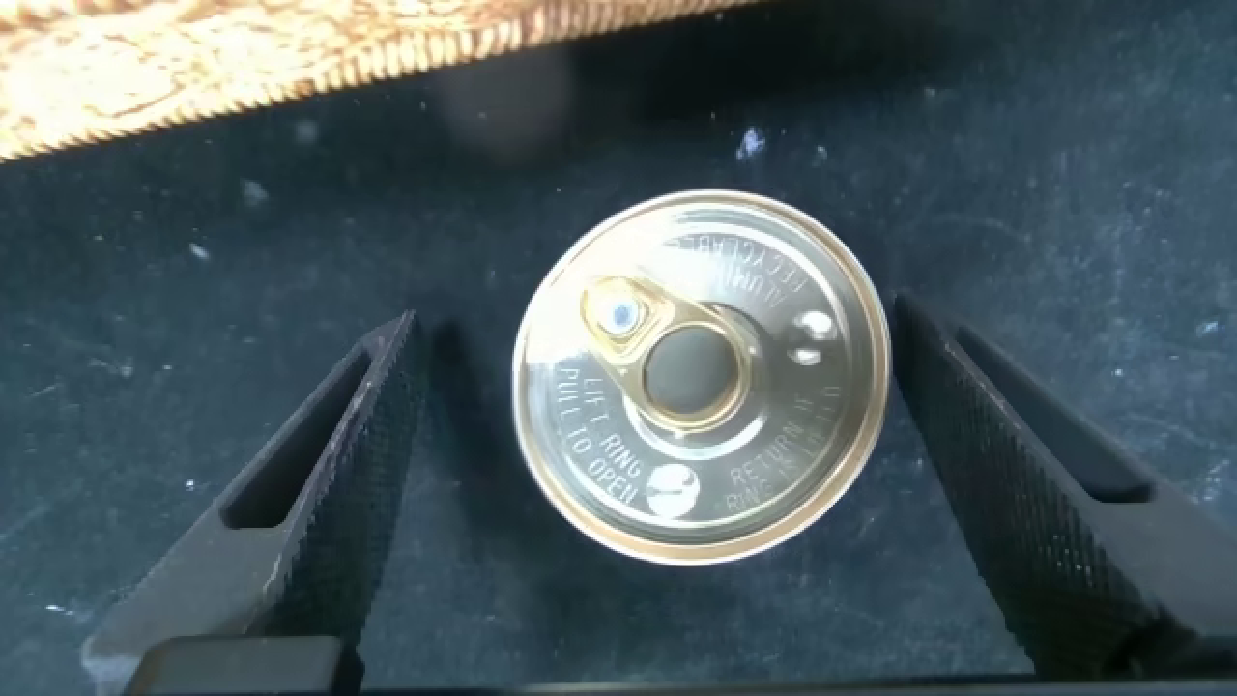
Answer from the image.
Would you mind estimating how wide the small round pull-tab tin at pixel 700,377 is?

6.0 centimeters

